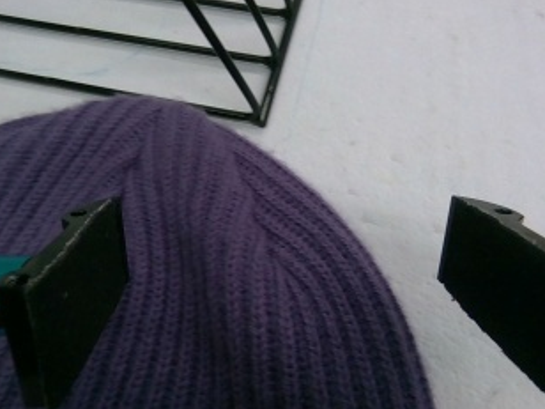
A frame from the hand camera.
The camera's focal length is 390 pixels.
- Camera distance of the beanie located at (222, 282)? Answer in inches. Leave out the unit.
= 4.0
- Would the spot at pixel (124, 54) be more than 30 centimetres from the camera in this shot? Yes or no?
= No
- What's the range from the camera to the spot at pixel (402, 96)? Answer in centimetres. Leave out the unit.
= 16.9
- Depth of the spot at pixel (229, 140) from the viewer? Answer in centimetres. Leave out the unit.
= 12.7
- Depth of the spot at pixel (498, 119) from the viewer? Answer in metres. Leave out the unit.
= 0.165
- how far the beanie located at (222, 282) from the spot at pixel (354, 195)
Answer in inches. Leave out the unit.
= 2.7
